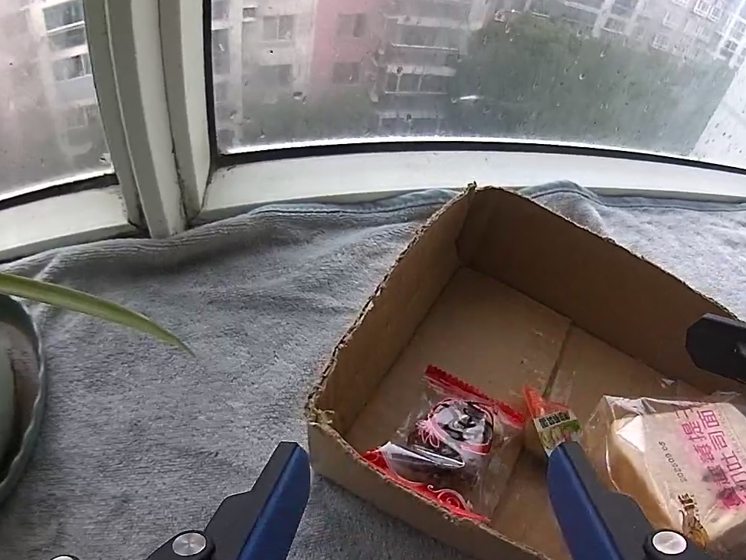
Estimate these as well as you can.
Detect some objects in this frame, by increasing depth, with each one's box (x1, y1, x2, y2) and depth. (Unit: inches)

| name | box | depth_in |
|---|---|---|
| red plastic snack package | [363, 365, 525, 521] | 7.2 |
| red plastic snack package | [524, 386, 581, 457] | 8.5 |

